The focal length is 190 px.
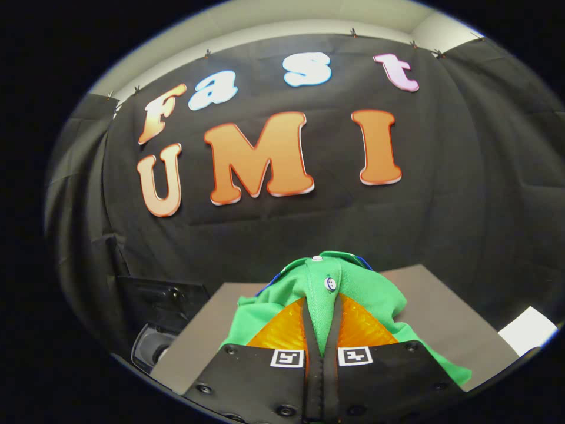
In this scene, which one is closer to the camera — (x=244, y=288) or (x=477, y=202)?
(x=244, y=288)

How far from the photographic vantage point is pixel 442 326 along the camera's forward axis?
0.366 feet

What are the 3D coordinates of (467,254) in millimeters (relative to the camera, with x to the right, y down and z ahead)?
(823, 217, 552)

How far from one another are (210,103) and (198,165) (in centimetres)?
31.3

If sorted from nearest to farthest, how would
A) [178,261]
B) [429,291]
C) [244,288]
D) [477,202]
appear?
[429,291] < [244,288] < [477,202] < [178,261]

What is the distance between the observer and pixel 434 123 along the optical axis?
512 mm

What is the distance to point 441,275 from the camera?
603mm

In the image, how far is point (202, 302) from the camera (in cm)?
37.8

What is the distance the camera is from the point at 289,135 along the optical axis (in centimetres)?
61.2

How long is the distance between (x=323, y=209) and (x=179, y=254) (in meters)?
0.70

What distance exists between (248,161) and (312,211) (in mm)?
302

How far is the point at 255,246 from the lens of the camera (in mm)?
718

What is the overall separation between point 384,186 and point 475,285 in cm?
79.6

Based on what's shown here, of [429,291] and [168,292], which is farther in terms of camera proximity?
[168,292]

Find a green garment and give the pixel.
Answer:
(364, 294)

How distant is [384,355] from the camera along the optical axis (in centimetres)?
4.8

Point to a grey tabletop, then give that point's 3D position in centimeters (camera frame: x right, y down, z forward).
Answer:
[446, 318], at (17.2, 13.7, 12.1)

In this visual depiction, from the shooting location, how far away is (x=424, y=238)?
601mm

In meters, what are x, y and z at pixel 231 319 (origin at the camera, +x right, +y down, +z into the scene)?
(-0.085, 0.176, 0.235)
